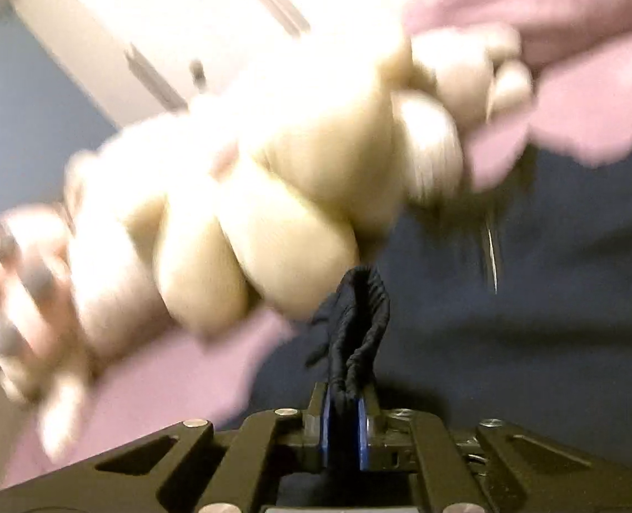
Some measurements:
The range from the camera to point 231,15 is 181 cm.
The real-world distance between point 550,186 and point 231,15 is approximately 201 cm.
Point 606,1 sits 40 cm from the camera.
